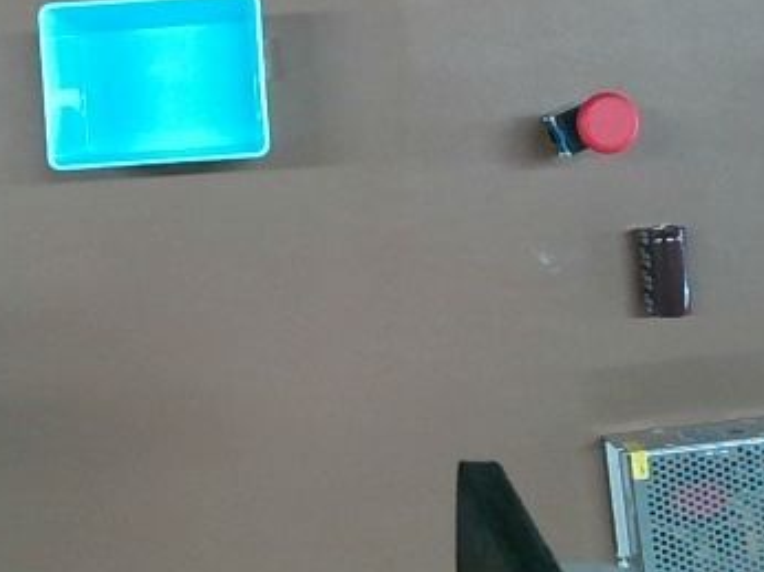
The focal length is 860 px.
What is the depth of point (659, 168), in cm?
60.7
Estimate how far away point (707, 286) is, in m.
0.61
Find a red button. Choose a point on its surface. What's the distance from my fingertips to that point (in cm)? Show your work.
Where the fingertips would meet: at (209, 485), depth ≈ 16.4 cm
Red button: at (606, 120), depth ≈ 53.5 cm
Ahead = object depth - fingertip depth = 53.5 - 16.4 = 37.1 cm
Right of the fingertips ≈ 22.5 cm
Down from the fingertips ≈ -8.8 cm
Total distance = sqrt(ahead^2 + right^2 + down^2) = sqrt(37.1^2 + 22.5^2 + (-8.8)^2) = 44.3 cm
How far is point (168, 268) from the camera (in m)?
0.62
